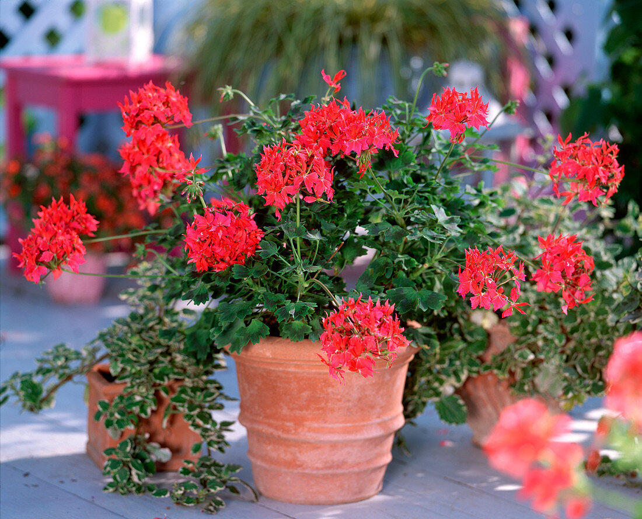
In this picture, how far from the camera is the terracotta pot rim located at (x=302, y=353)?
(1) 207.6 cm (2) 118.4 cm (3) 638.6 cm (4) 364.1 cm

1

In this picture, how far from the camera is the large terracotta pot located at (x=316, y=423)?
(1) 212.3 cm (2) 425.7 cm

1

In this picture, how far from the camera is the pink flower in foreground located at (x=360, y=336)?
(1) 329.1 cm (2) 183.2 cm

2

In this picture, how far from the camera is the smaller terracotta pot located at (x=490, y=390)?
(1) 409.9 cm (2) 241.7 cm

2

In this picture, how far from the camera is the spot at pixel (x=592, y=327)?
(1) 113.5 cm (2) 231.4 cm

2

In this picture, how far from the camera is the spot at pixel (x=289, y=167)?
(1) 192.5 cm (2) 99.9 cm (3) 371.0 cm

1

